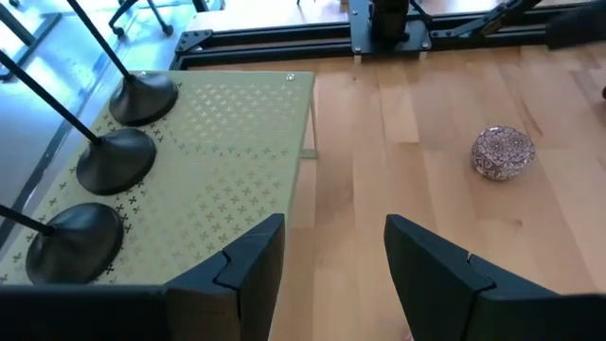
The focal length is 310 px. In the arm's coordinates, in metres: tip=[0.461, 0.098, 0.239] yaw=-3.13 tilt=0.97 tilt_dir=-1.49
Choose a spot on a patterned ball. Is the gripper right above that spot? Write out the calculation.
Patterned ball: pixel (504, 147)
Spot straight below the gripper: (343, 331)
Error right in the image: about 0.199 m
Error up in the image: about 0.181 m
Image right, in the arm's axes = (cos(yaw), sin(yaw)) = (cos(-3.13), sin(-3.13)) = (-1.000, -0.012)
Image up, in the arm's axes = (-sin(yaw), cos(yaw)) = (0.012, -1.000)
Move = error right * image right + error up * image up = 0.199 * (-1.000, -0.012) + 0.181 * (0.012, -1.000) = (-0.197, -0.183) m
Target = tip + move = (0.461, 0.098) + (-0.197, -0.183) = (0.264, -0.085) m
Length of the move = sqrt((-0.197)^2 + (-0.183)^2) = 0.269 m
Lined up (within 0.02 m)? 0.269 >= 0.02, so no
